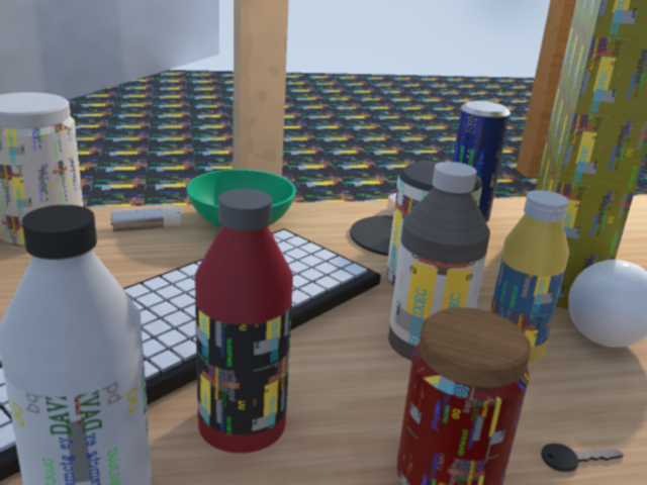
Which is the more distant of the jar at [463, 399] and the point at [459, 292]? The point at [459, 292]
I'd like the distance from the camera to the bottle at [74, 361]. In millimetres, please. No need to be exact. 290mm
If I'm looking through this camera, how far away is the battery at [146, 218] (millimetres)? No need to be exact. 690mm
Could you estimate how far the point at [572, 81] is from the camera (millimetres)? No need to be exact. 586mm
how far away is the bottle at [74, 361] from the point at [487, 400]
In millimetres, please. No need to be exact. 204mm
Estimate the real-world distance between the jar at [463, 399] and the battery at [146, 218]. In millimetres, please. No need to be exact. 442mm
